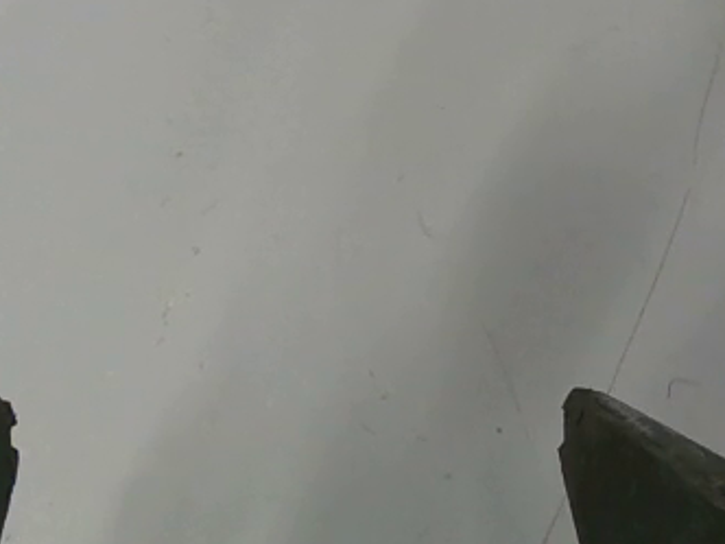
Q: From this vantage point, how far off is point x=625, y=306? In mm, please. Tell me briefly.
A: Looking through the camera, point x=625, y=306 is about 258 millimeters away.
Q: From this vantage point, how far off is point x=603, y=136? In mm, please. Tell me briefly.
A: Looking through the camera, point x=603, y=136 is about 284 millimeters away.
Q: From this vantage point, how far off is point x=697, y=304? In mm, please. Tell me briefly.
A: Looking through the camera, point x=697, y=304 is about 255 millimeters away.
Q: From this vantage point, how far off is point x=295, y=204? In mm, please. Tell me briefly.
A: Looking through the camera, point x=295, y=204 is about 295 millimeters away.
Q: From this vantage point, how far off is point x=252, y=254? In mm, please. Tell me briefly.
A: Looking through the camera, point x=252, y=254 is about 290 millimeters away.
